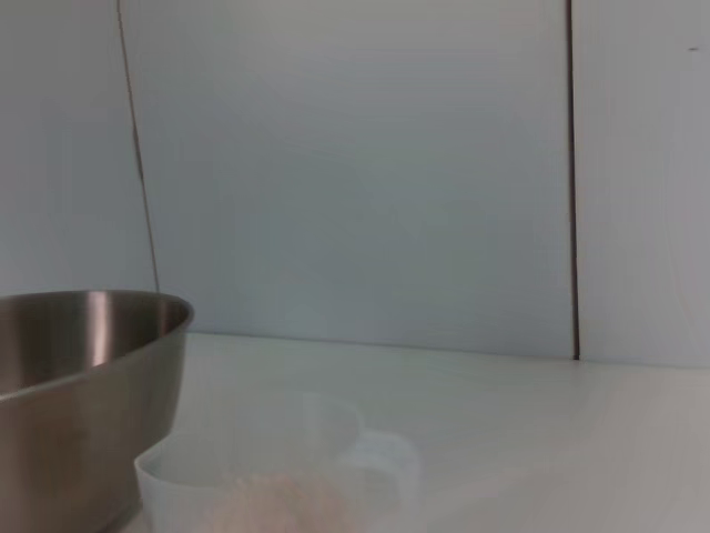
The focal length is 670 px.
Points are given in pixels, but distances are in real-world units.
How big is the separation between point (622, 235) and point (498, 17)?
0.174 metres

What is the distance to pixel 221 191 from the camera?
23.99 inches

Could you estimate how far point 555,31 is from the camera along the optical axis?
0.454 meters

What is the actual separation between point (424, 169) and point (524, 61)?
0.105 m

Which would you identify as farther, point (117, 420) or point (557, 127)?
point (557, 127)

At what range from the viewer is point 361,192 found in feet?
1.796

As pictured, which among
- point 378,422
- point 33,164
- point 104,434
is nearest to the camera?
point 104,434

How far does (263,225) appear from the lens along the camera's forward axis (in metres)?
0.598

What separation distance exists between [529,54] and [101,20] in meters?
0.396

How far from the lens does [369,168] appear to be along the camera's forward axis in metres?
0.539

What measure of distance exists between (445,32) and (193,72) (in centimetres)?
23.3

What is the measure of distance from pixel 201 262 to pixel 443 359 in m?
0.253

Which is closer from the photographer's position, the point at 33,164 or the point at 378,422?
the point at 378,422

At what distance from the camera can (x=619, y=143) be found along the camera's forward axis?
45.4 cm

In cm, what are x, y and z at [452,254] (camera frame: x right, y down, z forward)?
(7.0, -1.0, 52.5)

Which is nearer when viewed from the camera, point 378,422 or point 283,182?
point 378,422

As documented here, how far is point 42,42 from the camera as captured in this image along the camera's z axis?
658 mm

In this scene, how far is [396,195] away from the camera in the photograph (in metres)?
0.534

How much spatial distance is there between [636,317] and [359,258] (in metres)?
0.217

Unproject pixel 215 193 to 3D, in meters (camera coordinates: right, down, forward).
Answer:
(-0.134, -0.068, 0.613)

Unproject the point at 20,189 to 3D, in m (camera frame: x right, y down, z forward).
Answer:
(-0.361, -0.083, 0.716)

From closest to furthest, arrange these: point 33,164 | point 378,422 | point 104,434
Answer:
1. point 104,434
2. point 378,422
3. point 33,164

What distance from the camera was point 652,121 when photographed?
442 millimetres
